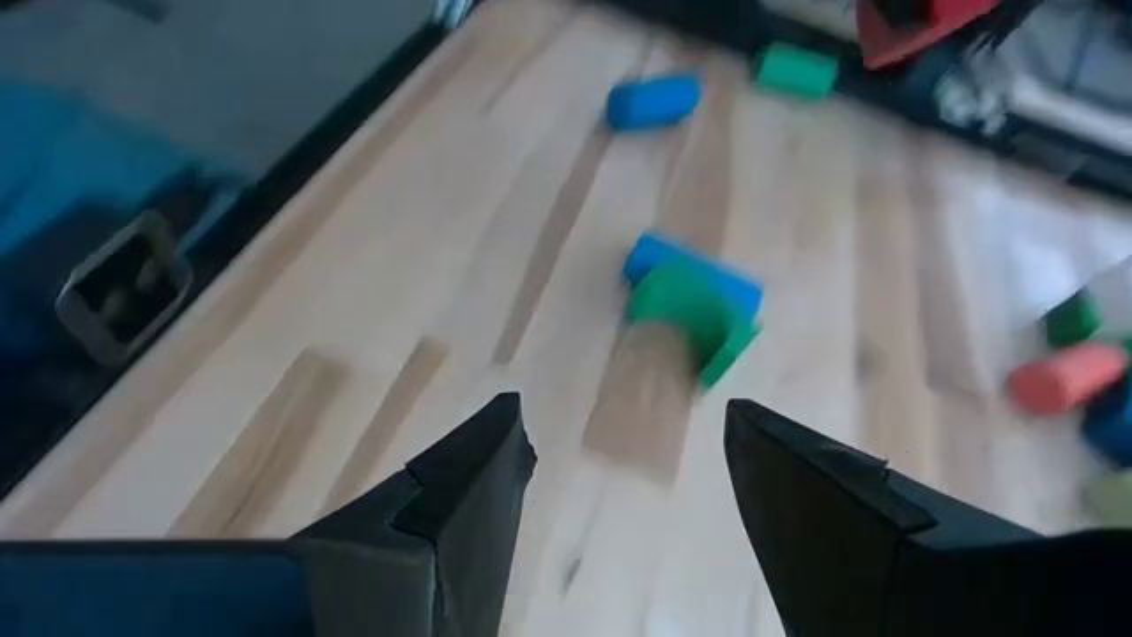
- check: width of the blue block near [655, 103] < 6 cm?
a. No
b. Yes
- b
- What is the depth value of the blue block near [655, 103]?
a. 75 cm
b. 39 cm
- b
